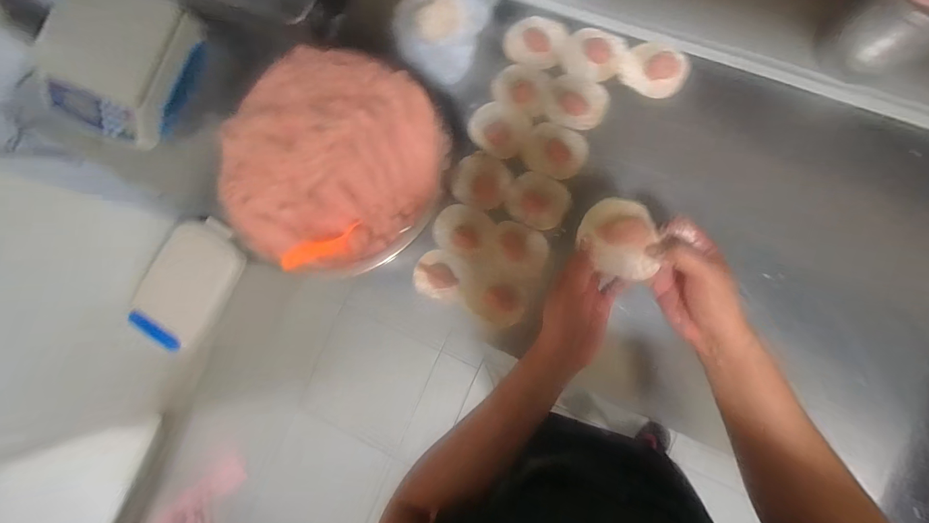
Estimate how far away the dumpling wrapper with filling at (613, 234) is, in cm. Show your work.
Edge pixels: (619, 197), (619, 279)
Physical size ≈ 8.0 cm
Size in the image = 279 − 197 = 82 px
Focal length ≈ 390 px
Distance = focal length × physical size / size in the image = 390 × 8.0 / 82 = 38.0 cm
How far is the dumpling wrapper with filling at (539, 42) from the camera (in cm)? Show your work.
Edge pixels: (504, 33), (560, 50)
Physical size ≈ 8.3 cm
Size in the image = √((560 − 504)² + (50 − 33)²) = 59 px
Distance = focal length × physical size / size in the image = 390 × 8.3 / 59 = 54.9 cm
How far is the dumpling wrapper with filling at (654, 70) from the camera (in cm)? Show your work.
Edge pixels: (618, 70), (689, 70)
Physical size ≈ 9.8 cm
Size in the image = 689 − 618 = 71 px
Distance = focal length × physical size / size in the image = 390 × 9.8 / 71 = 53.8 cm
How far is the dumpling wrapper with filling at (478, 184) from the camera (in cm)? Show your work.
Edge pixels: (454, 169), (507, 191)
Physical size ≈ 8.1 cm
Size in the image = √((507 − 454)² + (191 − 169)²) = 57 px
Distance = focal length × physical size / size in the image = 390 × 8.1 / 57 = 55.4 cm
